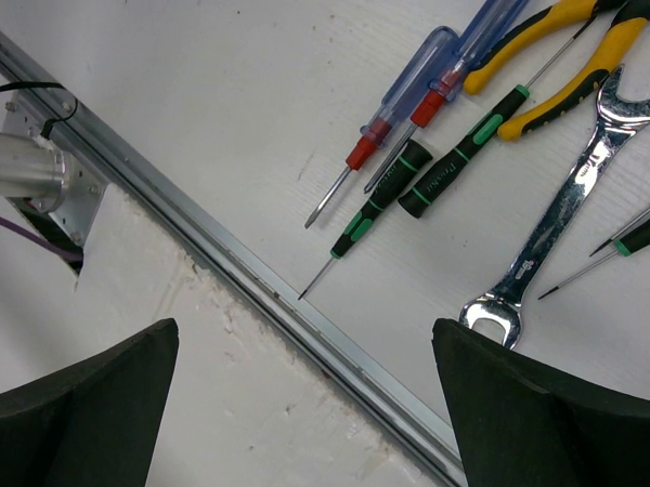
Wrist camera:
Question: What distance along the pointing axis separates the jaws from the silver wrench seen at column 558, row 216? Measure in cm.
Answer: 10.0 cm

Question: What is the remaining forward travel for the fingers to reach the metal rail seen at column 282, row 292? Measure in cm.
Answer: 13.4 cm

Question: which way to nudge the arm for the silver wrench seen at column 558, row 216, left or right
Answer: Right

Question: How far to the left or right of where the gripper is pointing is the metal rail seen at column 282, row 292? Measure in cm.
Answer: 1.9 cm left

